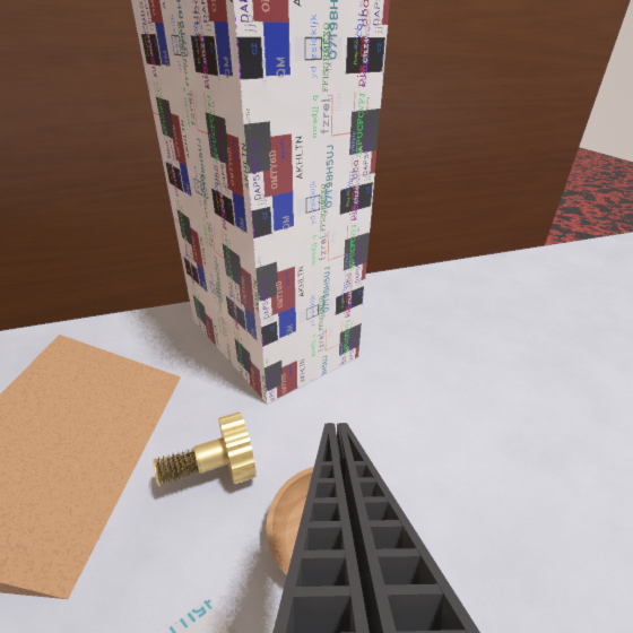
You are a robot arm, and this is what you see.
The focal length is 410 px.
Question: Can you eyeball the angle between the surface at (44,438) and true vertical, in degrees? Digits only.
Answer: 67

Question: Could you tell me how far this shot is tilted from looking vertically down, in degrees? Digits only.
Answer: 55

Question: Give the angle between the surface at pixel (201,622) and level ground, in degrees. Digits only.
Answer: 24

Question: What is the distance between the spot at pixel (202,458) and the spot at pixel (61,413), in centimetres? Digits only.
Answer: 10

